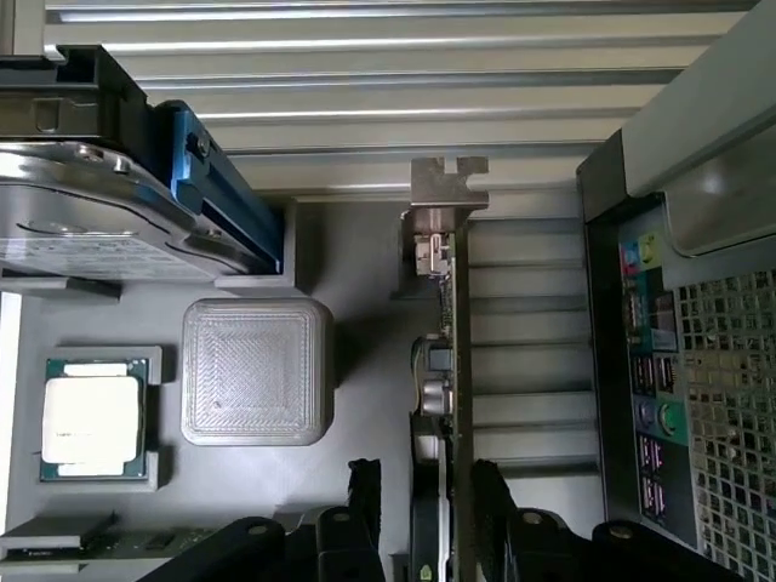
the textured grey square block width (real): 29 mm.
depth order the textured grey square block vs the blue rail - farther: The blue rail.
depth at the hard drive: 106 mm.
